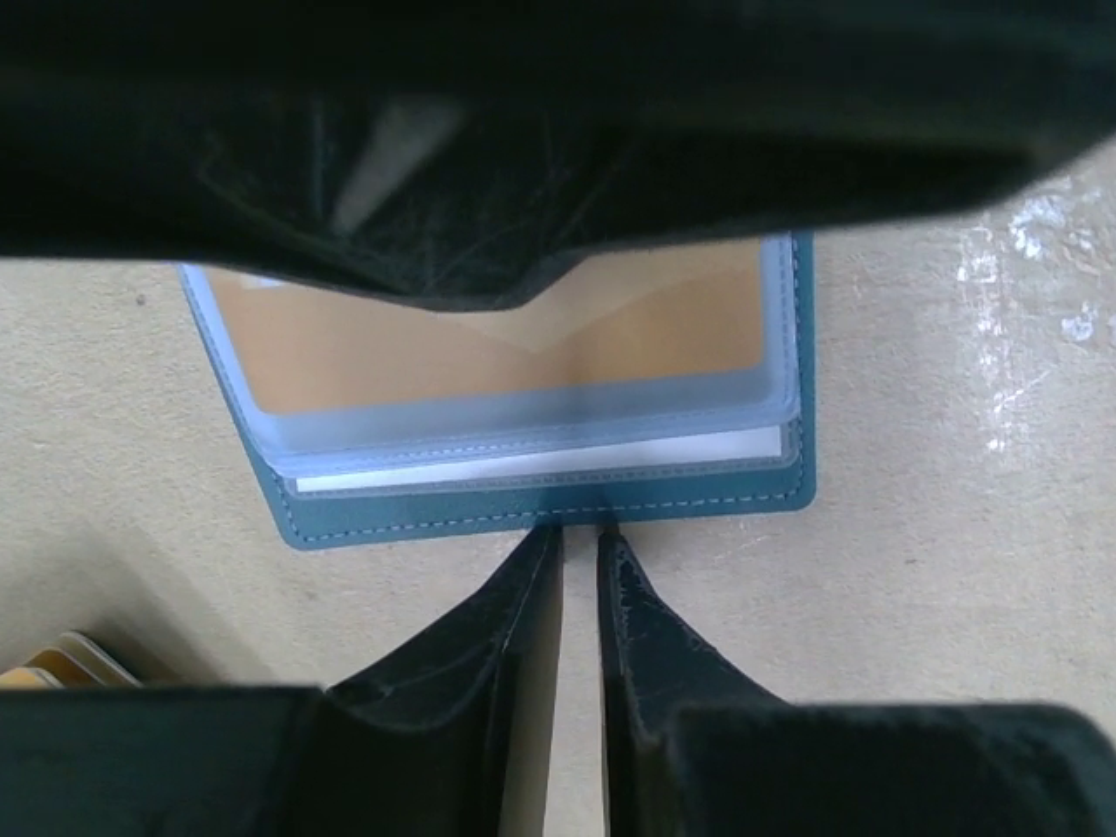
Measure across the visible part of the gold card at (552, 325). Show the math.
Actual size ≈ 8.6 cm
Edge pixels: (232, 342), (760, 314)
Size in the image = sqrt((760 - 232)^2 + (342 - 314)^2) = 529 px
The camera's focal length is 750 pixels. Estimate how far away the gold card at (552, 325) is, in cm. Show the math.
Distance from the camera = focal length * actual size / size in the image = 750 * 8.6 / 529 = 12.2 cm
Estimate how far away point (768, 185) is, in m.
0.04
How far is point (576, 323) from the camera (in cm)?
12.2
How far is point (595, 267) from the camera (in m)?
0.12
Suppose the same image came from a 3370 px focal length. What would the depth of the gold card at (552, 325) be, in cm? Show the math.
Distance from the camera = focal length * actual size / size in the image = 3370 * 8.6 / 529 = 54.8 cm
